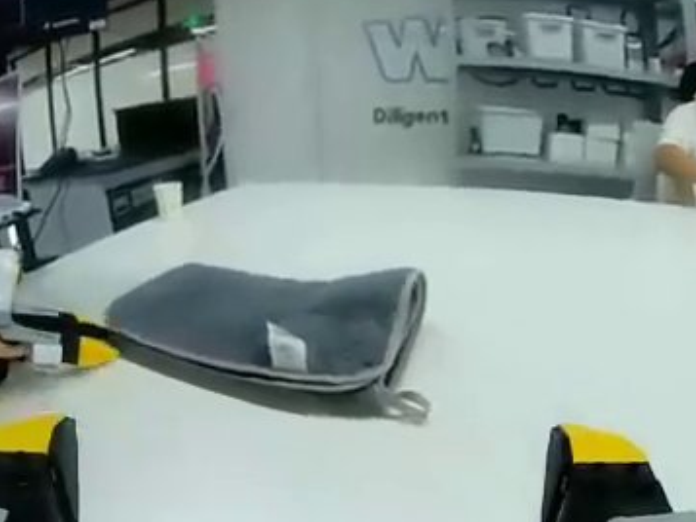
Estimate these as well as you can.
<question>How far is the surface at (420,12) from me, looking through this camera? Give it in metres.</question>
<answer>The camera is 2.438 m from the surface at (420,12).</answer>
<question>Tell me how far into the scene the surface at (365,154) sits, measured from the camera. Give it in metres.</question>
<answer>About 2.893 m.</answer>
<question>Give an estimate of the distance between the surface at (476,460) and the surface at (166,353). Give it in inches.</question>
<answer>approx 11.6 in</answer>
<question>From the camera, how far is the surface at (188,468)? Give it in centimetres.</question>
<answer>Close to 26.0 cm.</answer>
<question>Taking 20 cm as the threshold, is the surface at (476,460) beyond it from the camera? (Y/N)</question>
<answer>Y</answer>
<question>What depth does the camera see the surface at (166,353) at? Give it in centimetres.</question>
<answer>Close to 36.8 cm.</answer>
